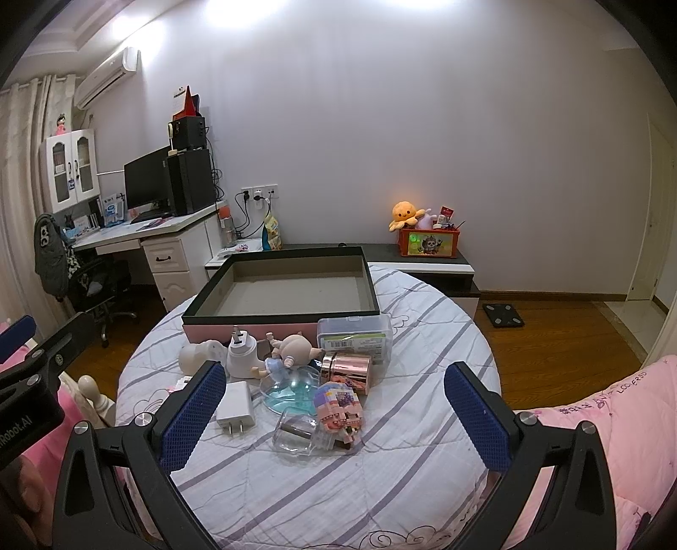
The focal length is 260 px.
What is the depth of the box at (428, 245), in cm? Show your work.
True size: about 14.6 cm
Endpoints: (428, 256), (429, 229)
Apparent size = sqrt((429 - 428)^2 + (256 - 229)^2) = 27 px
Distance from the camera = focal length * true size / apparent size = 260 * 14.6 / 27 = 140.6 cm
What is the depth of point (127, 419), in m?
0.23
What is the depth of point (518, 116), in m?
1.05
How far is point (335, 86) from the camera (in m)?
1.15
